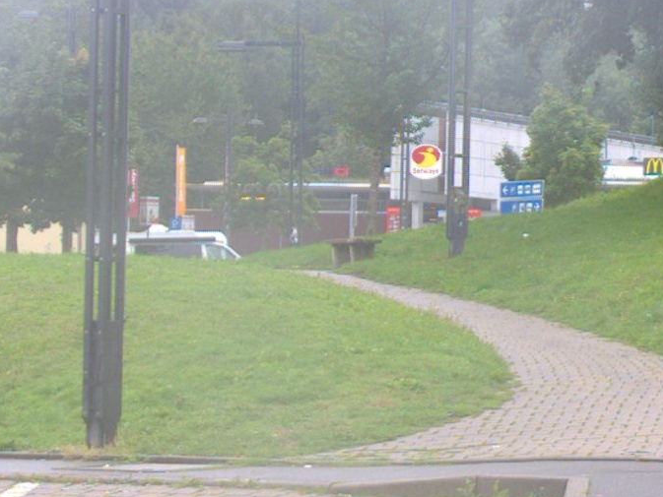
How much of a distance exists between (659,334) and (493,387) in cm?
670

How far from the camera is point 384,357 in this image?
26339mm

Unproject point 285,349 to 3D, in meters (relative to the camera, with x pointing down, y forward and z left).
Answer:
(0.79, 26.50, 0.36)

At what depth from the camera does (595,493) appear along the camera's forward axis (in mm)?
18766

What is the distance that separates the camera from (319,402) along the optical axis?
2489 cm

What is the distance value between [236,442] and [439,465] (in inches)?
94.4

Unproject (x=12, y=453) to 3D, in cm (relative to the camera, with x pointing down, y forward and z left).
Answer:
(141, 2334, 221)

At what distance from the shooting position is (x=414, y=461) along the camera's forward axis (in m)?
21.6

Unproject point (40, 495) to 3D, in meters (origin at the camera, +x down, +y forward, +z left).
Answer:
(1.47, 20.24, 1.74)

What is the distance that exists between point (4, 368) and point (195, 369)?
6.52ft

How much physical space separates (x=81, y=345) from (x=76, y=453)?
432 cm

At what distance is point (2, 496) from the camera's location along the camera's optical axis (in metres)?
20.3

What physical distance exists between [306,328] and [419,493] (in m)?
8.16

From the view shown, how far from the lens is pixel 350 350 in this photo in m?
26.6

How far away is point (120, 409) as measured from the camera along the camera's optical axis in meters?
23.3

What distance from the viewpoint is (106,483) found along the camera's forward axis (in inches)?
811

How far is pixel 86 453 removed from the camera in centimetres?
2312

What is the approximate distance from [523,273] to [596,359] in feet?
39.1
